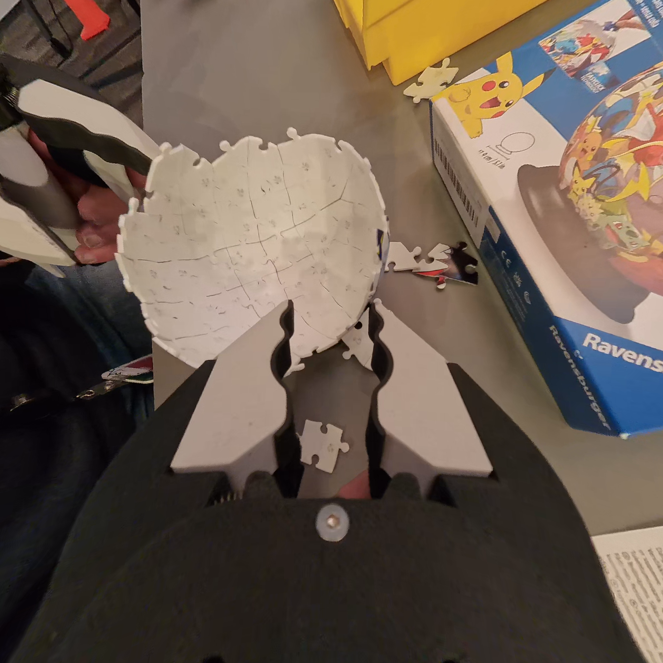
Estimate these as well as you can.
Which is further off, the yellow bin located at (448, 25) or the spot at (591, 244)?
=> The yellow bin located at (448, 25)
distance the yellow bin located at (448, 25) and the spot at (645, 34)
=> Approximately 126 millimeters
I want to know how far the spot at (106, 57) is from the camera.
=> Approximately 1932 millimeters
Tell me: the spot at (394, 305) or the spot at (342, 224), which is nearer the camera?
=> The spot at (342, 224)
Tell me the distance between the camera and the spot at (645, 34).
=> Approximately 126 millimeters
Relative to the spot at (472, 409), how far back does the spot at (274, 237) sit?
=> Approximately 103 millimeters
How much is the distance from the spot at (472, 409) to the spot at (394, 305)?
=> Approximately 118 millimeters
